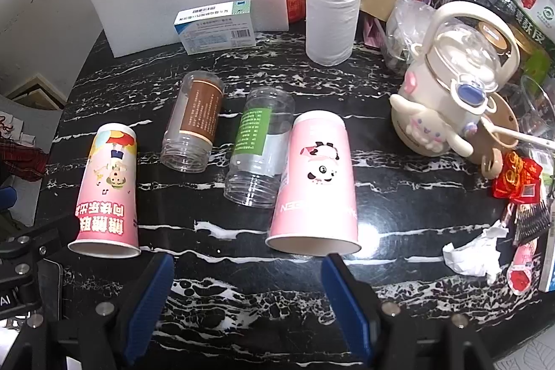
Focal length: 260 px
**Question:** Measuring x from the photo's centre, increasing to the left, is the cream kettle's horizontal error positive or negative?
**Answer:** Negative

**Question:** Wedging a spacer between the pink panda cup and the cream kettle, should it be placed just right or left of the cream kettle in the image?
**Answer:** Left

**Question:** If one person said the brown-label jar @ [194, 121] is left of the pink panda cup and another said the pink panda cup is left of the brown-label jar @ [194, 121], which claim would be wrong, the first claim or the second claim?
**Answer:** The second claim

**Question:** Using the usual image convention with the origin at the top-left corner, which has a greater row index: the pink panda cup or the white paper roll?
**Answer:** The pink panda cup

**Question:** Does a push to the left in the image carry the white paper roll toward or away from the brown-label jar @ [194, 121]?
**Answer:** Toward

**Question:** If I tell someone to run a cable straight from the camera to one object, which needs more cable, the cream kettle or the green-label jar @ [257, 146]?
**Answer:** The green-label jar

